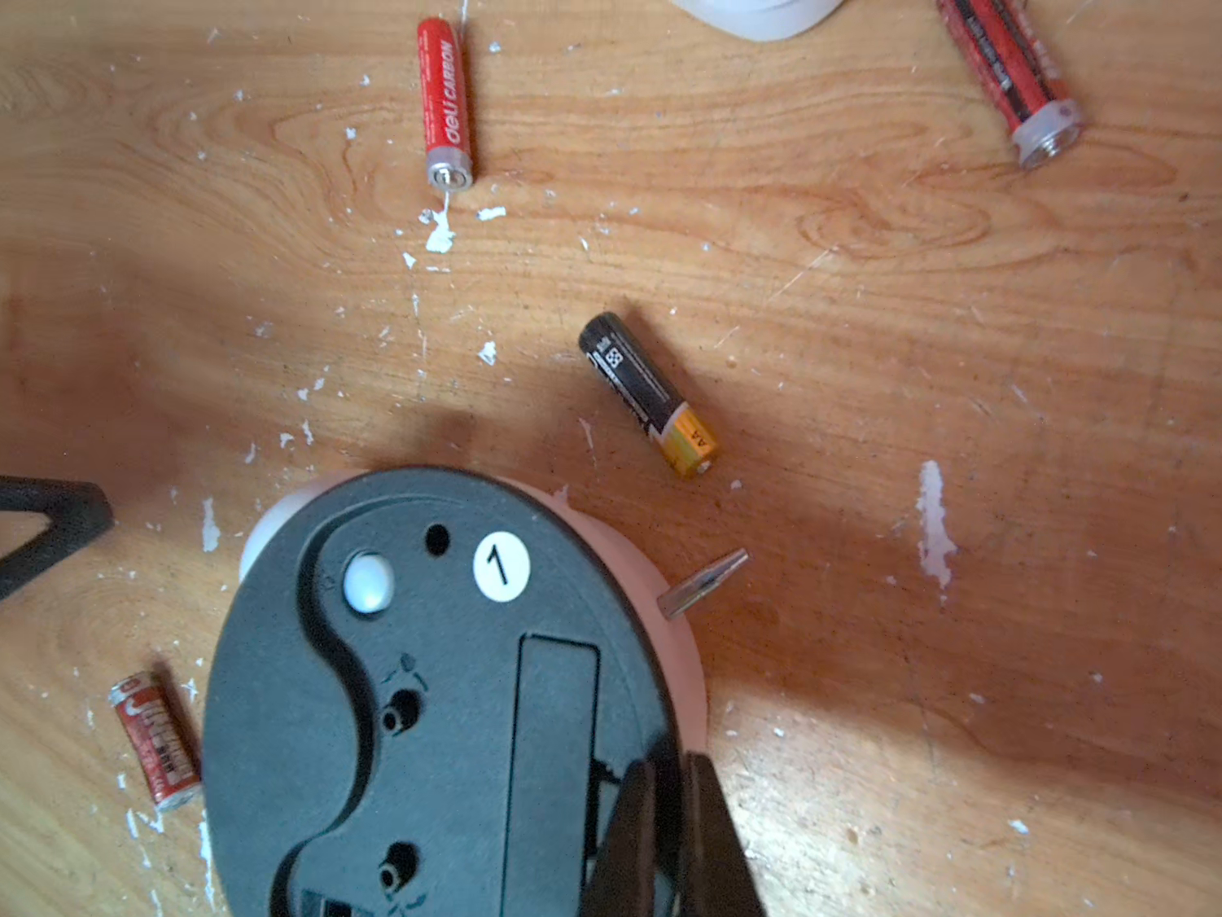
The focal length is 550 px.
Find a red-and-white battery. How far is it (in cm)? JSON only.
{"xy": [156, 739], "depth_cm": 20.1}
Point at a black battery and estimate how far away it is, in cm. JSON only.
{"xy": [649, 392], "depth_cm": 14.5}
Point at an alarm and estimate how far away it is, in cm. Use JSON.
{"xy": [413, 718], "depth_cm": 11.0}
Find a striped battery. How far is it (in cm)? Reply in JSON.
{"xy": [1007, 75], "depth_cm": 12.4}
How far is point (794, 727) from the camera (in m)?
0.142
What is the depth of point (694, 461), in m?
0.141
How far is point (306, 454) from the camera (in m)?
0.199
